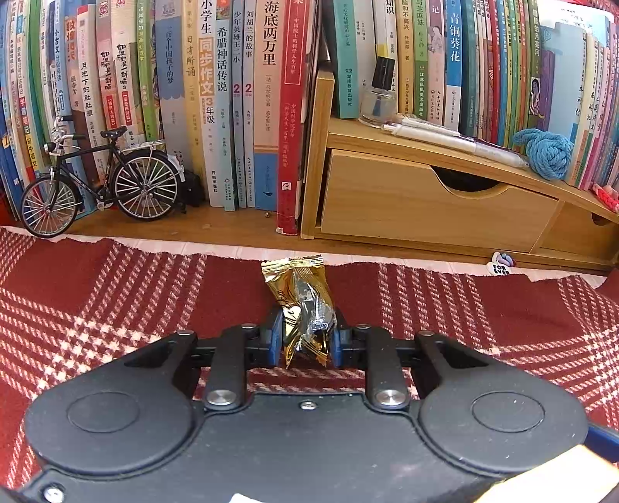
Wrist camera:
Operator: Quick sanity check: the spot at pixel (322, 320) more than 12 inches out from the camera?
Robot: No.
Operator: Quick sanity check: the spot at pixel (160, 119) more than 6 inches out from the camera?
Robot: Yes.
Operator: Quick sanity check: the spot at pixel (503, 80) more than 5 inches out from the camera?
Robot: Yes.
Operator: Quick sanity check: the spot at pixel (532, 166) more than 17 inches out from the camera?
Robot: No.
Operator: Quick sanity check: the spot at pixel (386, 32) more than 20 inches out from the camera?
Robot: No.
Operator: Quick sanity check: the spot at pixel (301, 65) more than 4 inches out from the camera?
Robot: Yes.
